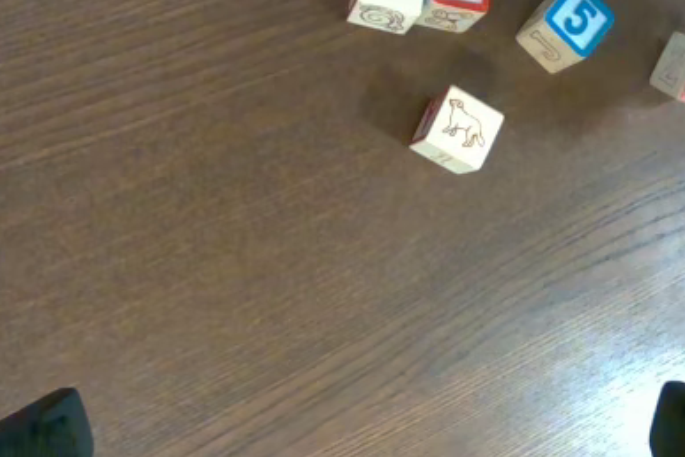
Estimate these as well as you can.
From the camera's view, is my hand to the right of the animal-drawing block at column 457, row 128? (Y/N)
N.
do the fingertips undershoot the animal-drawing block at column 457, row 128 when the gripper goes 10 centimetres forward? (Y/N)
Y.
